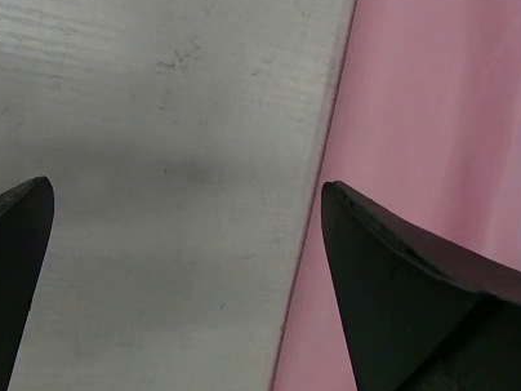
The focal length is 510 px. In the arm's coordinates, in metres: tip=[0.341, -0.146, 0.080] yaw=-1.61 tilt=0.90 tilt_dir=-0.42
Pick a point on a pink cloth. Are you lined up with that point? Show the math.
Pink cloth: at (479, 96)
Going straight down, the gripper lands at: (128, 161)
Offset right in the image ≈ 0.200 m
Offset up in the image ≈ 0.028 m
Image right, in the arm's axes = (cos(yaw), sin(yaw)) = (cos(-1.61), sin(-1.61)) = (-0.039, -0.999)
Image up, in the arm's axes = (-sin(yaw), cos(yaw)) = (0.999, -0.039)
Move = offset right · image right + offset up · image up = 0.200 · (-0.039, -0.999) + 0.028 · (0.999, -0.039) = (0.020, -0.201) m
Target = tip + move = (0.341, -0.146) + (0.020, -0.201) = (0.361, -0.347) m
Length of the move = √(0.020² + (-0.201)²) = 0.202 m
Lined up (within 0.02 m)? 0.202 ≥ 0.02, so no
